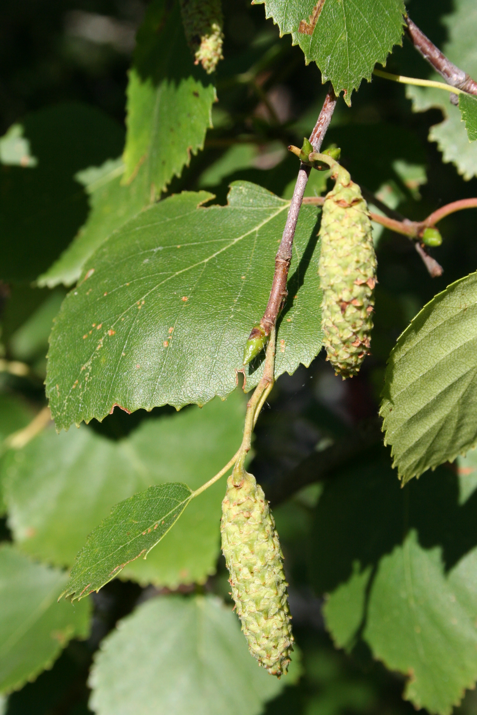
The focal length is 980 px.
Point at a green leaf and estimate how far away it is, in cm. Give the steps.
Position in the image: (182, 307)
Edge pixels: (46, 388), (314, 223)
Size in pixels = √((314 - 46)² + (388 - 223)²) = 315 px
Real size ≈ 4.8 cm
Distance = focal length × real size / size in pixels = 980 × 4.8 / 315 = 14.9 cm
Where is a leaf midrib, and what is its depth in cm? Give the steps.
Position in the image: (131, 540)
Edge pixels: (66, 593), (191, 498)
Size in pixels = √((191 - 66)² + (593 - 498)²) = 157 px
Real size ≈ 2.1 cm
Distance = focal length × real size / size in pixels = 980 × 2.1 / 157 = 13.1 cm
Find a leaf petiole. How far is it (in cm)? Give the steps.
Position in the image: (418, 81)
Edge pixels: (372, 72), (467, 93)
Size in pixels = √((467 - 372)² + (93 - 72)²) = 97 px
Real size ≈ 1.5 cm
Distance = focal length × real size / size in pixels = 980 × 1.5 / 97 = 15.2 cm
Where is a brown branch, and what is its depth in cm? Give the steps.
Position in the image: (292, 219)
Edge pixels: (264, 331), (331, 86)
Size in pixels = √((331 - 264)² + (331 - 86)²) = 254 px
Real size ≈ 3.4 cm
Distance = focal length × real size / size in pixels = 980 × 3.4 / 254 = 13.1 cm
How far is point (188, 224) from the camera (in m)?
0.157
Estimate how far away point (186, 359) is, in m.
0.143
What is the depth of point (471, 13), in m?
0.193
